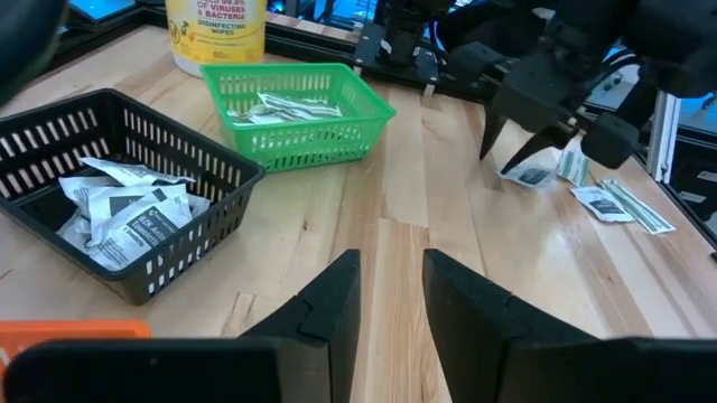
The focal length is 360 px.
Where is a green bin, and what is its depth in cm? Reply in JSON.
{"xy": [297, 144], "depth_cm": 31.6}
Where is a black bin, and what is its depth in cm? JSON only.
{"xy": [98, 124], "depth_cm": 28.0}
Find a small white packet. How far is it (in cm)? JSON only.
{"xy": [531, 175], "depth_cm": 42.4}
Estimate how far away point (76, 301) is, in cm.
20.8
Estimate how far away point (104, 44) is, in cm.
44.9
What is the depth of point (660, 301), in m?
0.31
